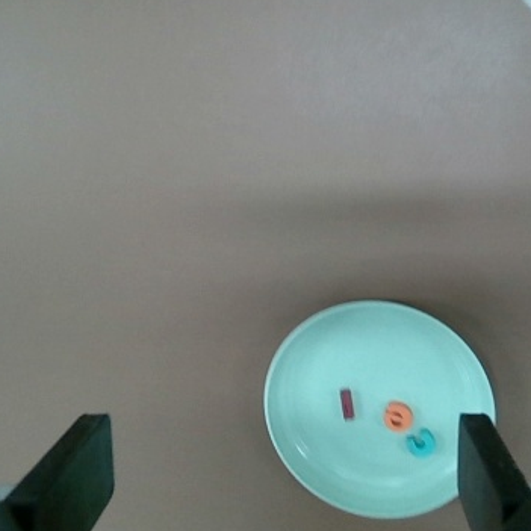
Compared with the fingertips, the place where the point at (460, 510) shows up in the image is lower.
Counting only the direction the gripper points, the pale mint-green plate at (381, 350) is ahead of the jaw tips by 34 cm.
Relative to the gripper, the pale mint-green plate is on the right.
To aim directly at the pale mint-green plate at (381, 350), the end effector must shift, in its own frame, down.
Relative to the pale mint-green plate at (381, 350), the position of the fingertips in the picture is lower.
